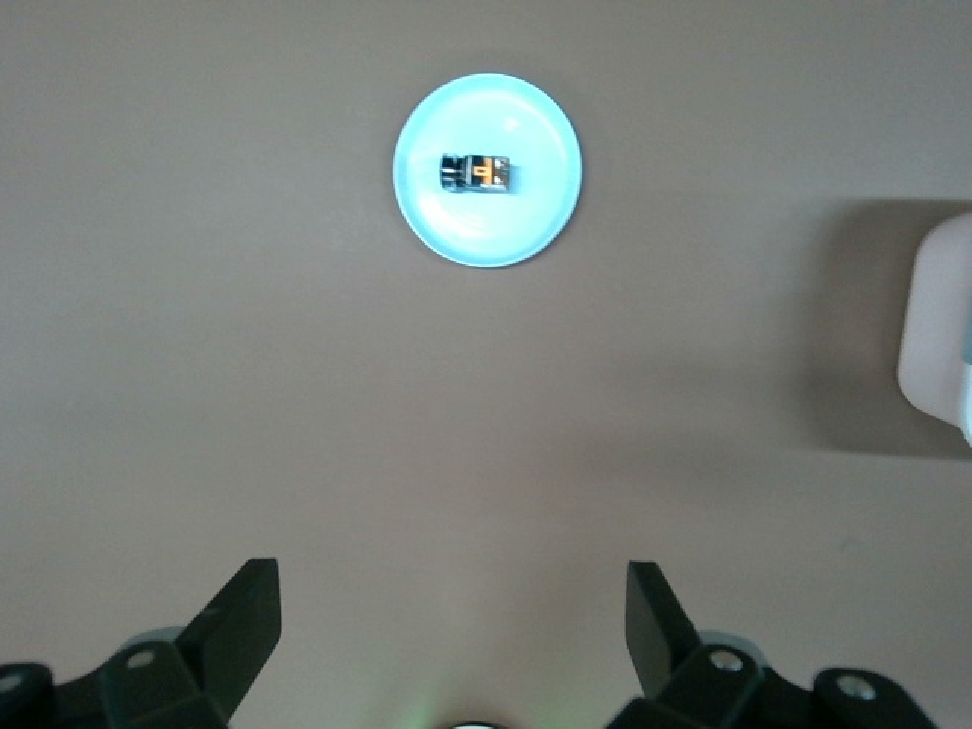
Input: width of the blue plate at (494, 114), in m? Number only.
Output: 0.187
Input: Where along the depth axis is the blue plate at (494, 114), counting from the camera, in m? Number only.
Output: 0.583
